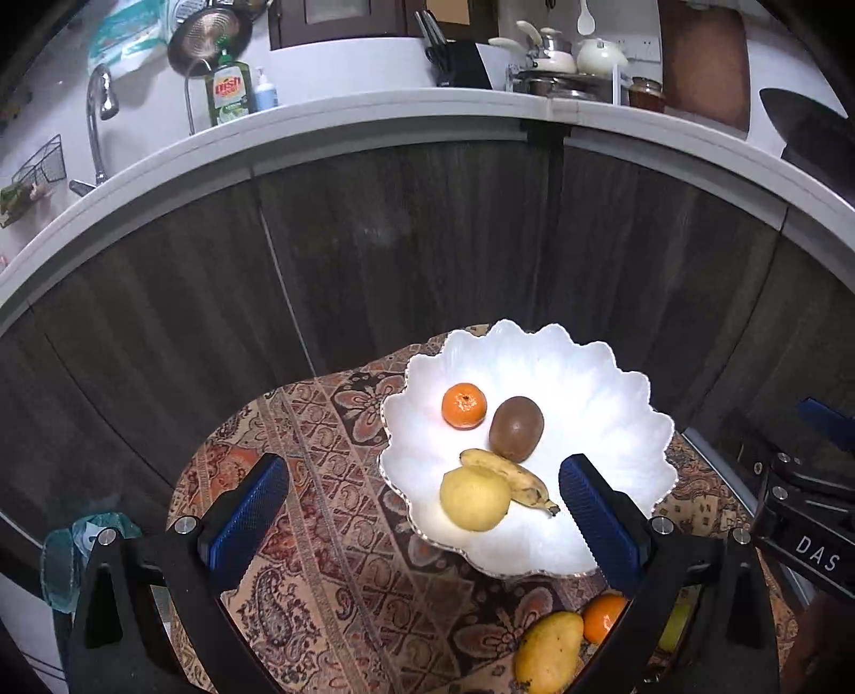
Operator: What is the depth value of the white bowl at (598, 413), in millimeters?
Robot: 323 mm
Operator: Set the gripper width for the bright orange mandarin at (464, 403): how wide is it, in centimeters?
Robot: 4.6 cm
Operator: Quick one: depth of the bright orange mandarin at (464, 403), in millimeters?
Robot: 326 mm
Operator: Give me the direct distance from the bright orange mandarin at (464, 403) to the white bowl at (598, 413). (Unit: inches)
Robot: 6.0 in
